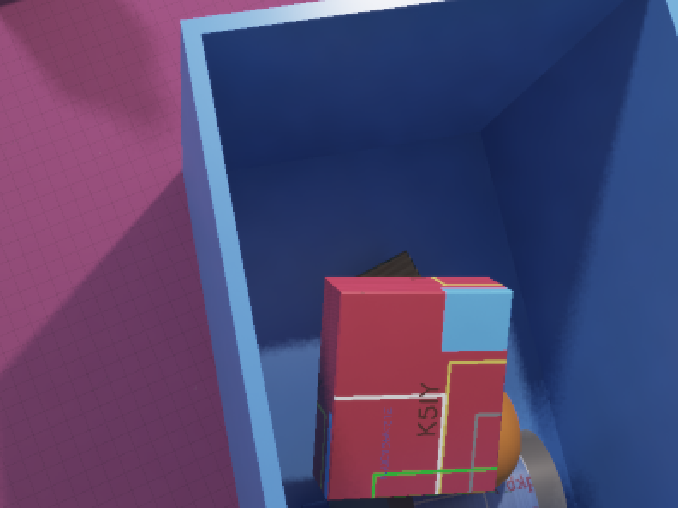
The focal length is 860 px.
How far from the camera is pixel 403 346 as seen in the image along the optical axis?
14.74 inches

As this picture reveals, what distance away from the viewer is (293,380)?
51.8 cm

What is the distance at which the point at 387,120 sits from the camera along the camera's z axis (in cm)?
49.3

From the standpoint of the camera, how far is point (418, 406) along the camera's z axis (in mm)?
383

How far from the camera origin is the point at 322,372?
0.39 metres

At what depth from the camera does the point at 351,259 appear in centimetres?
53.7

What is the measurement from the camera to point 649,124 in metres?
0.38

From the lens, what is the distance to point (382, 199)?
546 millimetres

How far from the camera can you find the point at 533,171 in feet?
1.65
